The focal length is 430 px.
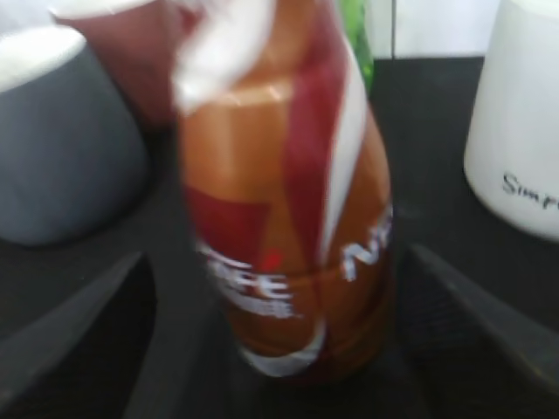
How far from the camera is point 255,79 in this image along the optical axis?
0.084 m

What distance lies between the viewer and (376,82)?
1.028 feet

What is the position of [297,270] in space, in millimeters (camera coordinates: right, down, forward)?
(4, 19, 105)

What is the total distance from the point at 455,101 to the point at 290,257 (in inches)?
8.74

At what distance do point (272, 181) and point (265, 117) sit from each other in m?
0.014

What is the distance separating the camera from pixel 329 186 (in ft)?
0.311

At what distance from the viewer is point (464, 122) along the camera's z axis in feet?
0.862

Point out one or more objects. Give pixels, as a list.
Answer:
- white mug (524, 131)

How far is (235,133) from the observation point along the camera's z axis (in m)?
0.087

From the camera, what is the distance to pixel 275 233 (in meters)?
0.098

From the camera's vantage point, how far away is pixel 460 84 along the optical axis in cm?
29.3

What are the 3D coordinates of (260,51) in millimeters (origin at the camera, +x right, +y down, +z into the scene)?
(-4, -27, 82)

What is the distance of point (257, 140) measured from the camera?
8.7 centimetres
